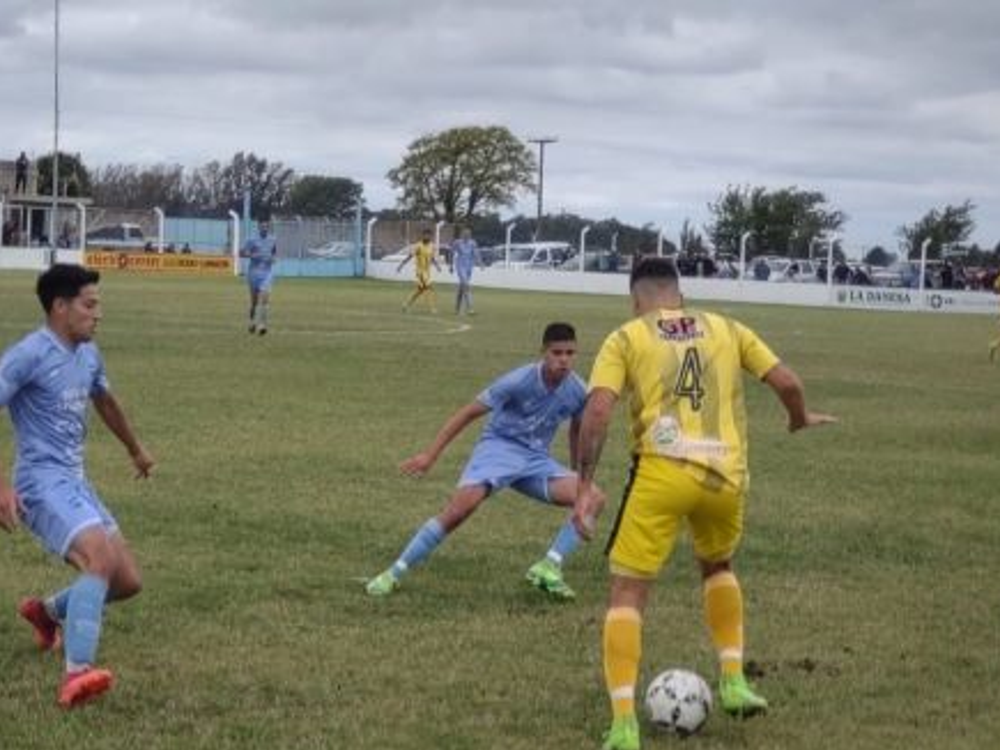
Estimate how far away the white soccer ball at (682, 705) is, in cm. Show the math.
Edge pixels: (642, 701), (713, 701)
Actual span: about 29.5 cm
Apparent span = 713 - 642 = 71 px
Focal length: about 1900 px
Distance from the camera = focal length * actual span / apparent span = 1900 * 29.5 / 71 = 789.4 cm
